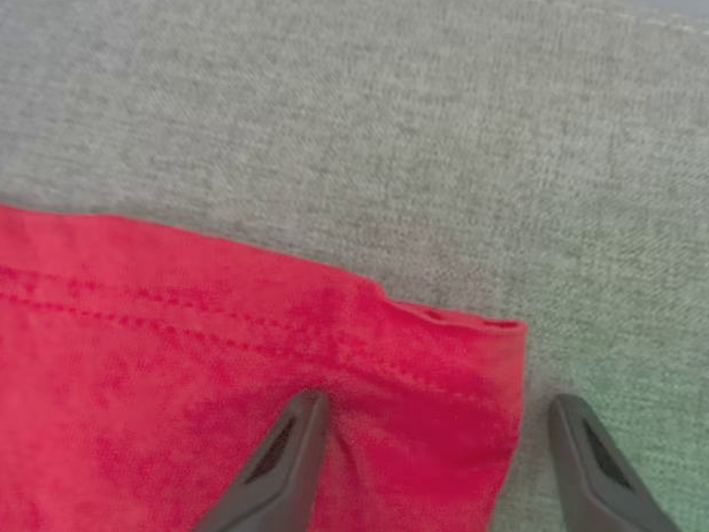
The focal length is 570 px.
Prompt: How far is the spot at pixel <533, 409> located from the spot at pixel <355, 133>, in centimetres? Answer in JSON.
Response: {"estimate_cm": 7.3}

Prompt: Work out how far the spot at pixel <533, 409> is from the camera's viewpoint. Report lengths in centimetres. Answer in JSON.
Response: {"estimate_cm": 10.8}

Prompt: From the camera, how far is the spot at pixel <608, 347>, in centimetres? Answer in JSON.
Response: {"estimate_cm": 11.2}

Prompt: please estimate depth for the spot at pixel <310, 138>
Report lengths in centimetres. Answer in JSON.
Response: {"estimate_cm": 13.5}

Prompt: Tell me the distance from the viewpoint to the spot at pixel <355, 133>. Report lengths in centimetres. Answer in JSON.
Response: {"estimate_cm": 13.4}

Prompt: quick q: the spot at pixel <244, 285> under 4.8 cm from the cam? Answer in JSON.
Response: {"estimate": false}

